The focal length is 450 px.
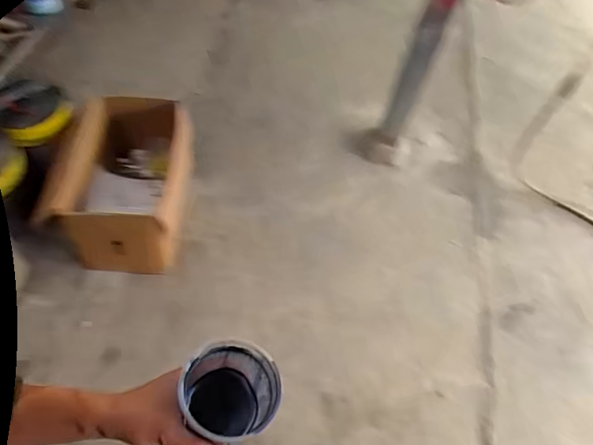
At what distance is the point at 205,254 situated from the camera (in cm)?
169.2

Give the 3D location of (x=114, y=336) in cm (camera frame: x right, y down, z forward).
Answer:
(-61.7, 38.7, 151.3)

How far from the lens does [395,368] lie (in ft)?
4.871

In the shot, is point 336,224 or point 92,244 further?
point 336,224

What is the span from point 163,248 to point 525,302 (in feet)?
4.402

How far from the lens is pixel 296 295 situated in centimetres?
165.3

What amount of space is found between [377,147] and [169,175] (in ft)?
2.902

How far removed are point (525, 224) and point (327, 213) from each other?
838 millimetres

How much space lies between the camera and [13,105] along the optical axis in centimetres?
141.7

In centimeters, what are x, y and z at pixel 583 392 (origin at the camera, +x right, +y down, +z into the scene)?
(96.7, 57.2, 149.9)

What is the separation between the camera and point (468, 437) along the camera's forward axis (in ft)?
4.512

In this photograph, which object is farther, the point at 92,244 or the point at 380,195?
the point at 380,195

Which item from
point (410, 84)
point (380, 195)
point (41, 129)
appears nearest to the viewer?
point (41, 129)

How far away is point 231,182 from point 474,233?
1034 mm

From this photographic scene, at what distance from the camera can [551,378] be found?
1522 millimetres

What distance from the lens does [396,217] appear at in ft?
6.181

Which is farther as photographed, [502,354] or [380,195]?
[380,195]

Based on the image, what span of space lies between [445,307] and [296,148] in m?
0.918

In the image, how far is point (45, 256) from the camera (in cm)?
155.7

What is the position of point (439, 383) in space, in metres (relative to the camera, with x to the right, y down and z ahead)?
(0.470, 0.527, 1.465)

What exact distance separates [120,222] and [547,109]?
4.946ft

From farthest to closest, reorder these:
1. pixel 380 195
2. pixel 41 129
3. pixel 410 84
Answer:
pixel 380 195 → pixel 410 84 → pixel 41 129

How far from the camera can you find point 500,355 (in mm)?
1550
